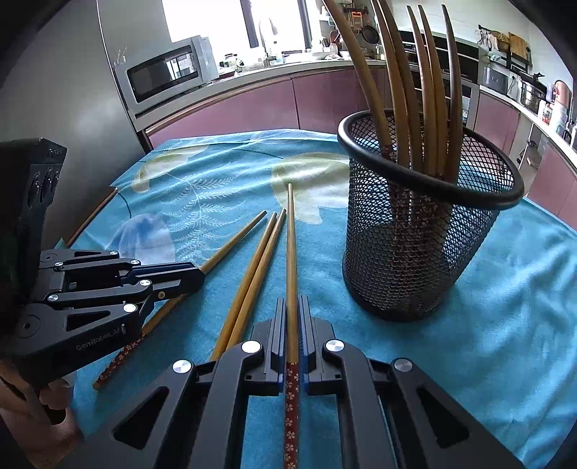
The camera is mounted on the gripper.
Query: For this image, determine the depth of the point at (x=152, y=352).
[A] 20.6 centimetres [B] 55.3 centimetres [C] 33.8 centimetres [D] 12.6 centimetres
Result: [D]
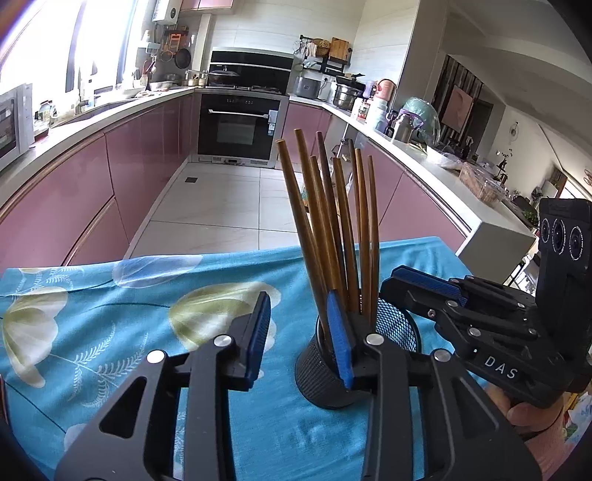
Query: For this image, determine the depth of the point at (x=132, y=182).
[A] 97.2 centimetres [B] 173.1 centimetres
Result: [A]
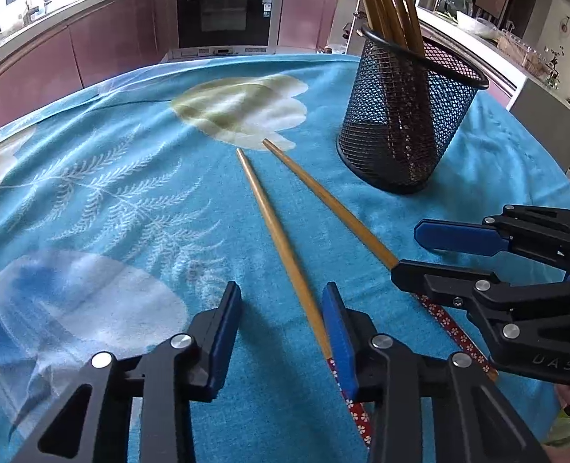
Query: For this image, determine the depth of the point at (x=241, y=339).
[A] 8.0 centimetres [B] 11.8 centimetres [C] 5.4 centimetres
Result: [B]
